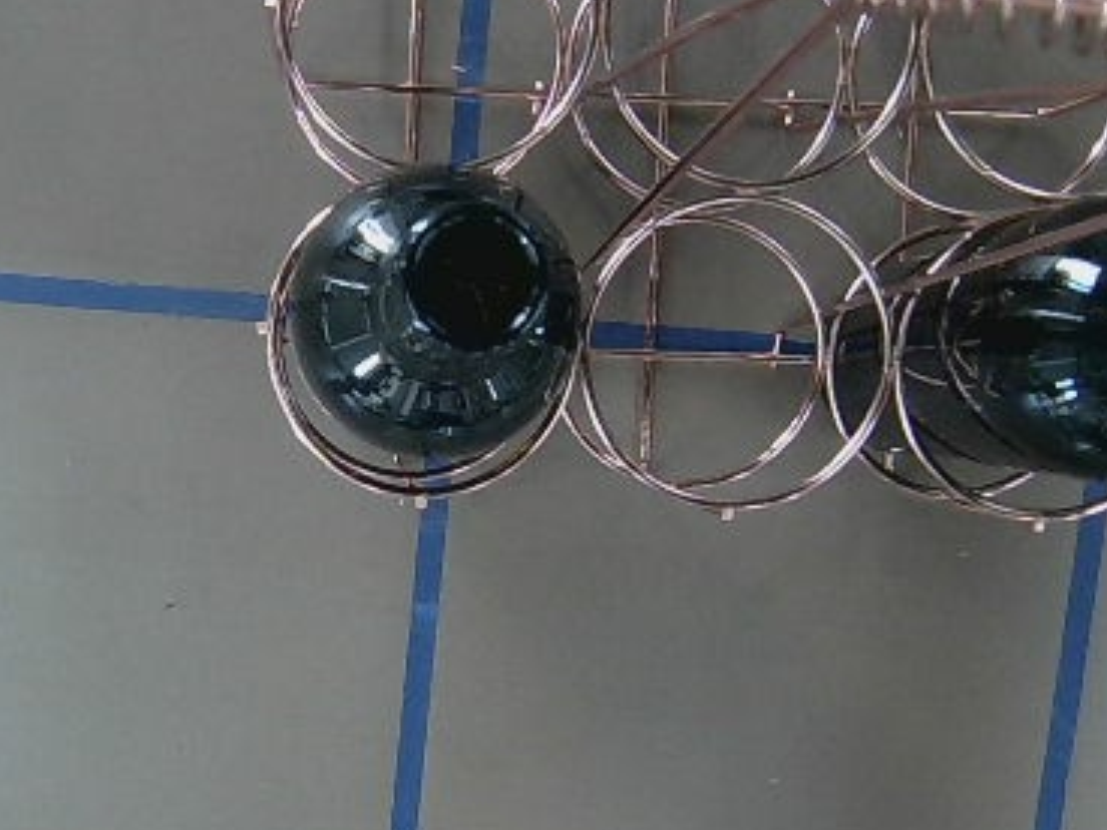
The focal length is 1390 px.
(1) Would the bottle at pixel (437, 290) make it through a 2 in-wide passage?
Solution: no
